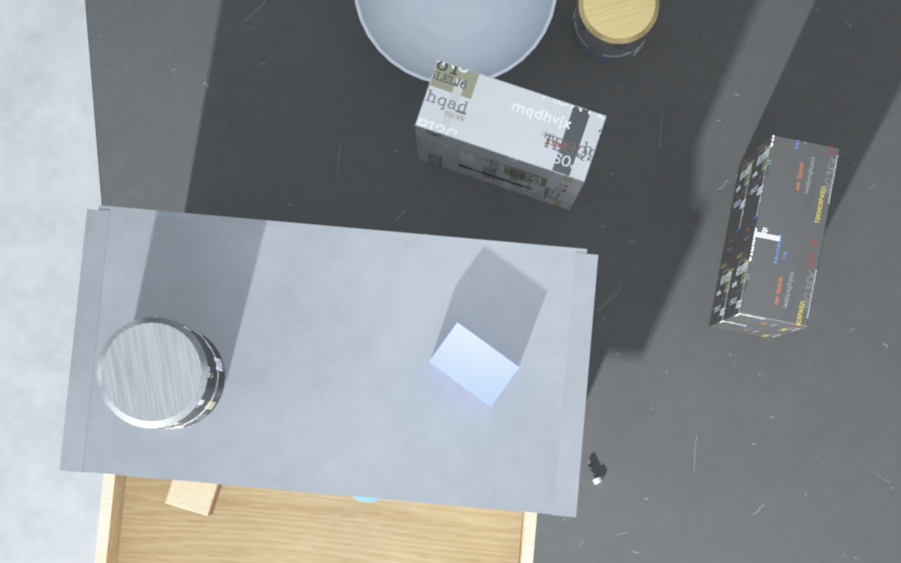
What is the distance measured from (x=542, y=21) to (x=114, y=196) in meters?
0.44

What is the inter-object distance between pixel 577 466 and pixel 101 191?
0.68 m

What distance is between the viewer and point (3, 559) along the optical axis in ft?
8.70

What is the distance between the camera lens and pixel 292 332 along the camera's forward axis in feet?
4.63

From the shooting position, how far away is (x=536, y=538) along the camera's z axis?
73.15 inches

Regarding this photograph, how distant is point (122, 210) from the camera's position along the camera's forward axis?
4.657ft

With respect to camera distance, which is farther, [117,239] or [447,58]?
[447,58]

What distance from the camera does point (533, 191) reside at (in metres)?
1.84

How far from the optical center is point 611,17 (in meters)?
1.79

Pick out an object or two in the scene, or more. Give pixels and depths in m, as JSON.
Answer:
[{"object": "box", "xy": [506, 134], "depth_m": 1.682}]

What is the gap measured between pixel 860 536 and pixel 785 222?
1.171ft

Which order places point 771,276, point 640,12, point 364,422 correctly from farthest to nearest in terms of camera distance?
1. point 640,12
2. point 771,276
3. point 364,422

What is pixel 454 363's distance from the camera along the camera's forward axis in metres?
1.39

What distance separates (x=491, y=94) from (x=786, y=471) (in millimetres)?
480

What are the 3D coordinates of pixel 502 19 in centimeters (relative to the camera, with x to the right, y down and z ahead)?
(5.0, -25.4, 189.2)

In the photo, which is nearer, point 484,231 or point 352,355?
point 352,355

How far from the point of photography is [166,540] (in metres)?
1.49

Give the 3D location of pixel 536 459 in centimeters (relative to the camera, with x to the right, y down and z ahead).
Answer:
(6.2, 12.8, 140.5)
